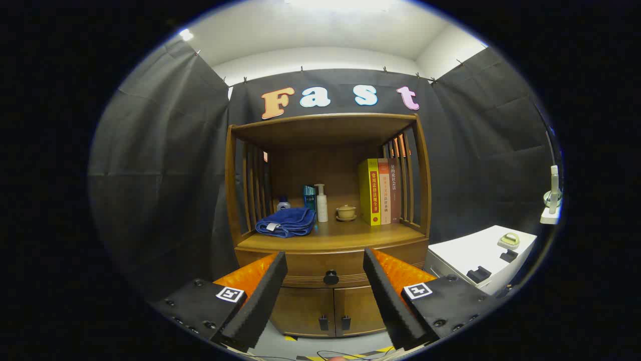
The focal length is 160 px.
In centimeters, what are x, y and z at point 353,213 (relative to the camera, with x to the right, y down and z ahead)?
(12.7, 13.3, 70.0)

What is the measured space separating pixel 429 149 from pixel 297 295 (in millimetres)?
1357

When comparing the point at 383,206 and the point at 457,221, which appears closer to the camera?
the point at 383,206

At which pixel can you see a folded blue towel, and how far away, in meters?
[286,222], 0.527 meters

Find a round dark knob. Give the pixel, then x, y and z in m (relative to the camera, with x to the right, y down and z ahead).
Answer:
[331, 277], at (0.017, 0.253, 0.347)

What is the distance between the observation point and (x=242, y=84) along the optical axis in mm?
1090

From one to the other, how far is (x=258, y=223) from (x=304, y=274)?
0.859 feet

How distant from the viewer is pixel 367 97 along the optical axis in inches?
45.07

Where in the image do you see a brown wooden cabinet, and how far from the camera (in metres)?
(328, 235), 0.510 metres

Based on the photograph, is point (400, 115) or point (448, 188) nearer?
point (400, 115)

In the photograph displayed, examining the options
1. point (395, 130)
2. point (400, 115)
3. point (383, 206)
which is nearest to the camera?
point (400, 115)

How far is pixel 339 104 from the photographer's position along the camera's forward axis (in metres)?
1.138

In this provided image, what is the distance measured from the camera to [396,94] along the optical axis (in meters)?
1.141

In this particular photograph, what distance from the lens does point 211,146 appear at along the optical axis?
2.963 feet

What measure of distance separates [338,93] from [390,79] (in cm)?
59.9

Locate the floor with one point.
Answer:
(330, 353)

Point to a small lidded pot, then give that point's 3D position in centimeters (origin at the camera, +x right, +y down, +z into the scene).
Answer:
[346,212], at (9.4, 12.3, 69.1)

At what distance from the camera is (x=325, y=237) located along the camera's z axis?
1.622 feet

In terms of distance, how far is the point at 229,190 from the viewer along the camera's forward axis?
418 millimetres

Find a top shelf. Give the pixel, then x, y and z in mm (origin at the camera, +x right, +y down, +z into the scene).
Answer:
(325, 122), at (4, -220, 454)

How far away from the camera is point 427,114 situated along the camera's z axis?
109.6cm

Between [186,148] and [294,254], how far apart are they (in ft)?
2.929

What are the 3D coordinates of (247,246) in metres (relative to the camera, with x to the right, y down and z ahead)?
(-0.224, 0.197, 0.411)
